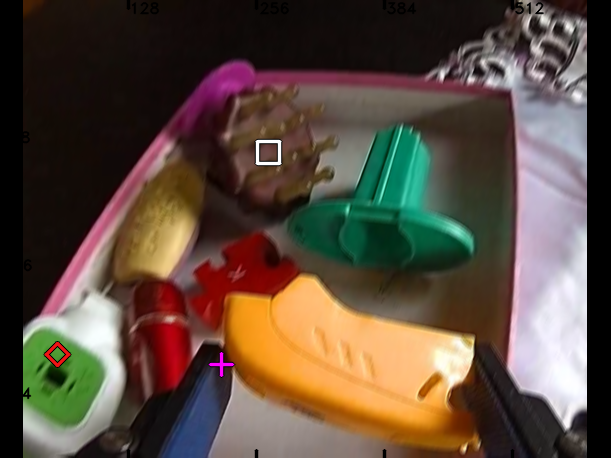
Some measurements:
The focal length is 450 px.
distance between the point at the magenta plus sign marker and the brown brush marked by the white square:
11.4 cm
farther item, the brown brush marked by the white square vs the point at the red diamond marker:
the brown brush marked by the white square
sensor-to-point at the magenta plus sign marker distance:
10.8 cm
